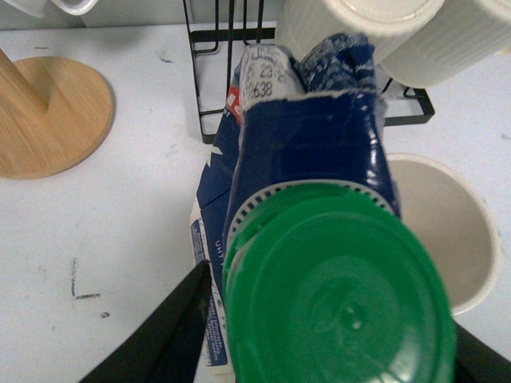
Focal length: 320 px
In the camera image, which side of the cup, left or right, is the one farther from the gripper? right
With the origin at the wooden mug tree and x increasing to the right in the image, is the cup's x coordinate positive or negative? positive
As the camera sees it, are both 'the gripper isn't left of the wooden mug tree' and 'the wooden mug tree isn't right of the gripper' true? yes
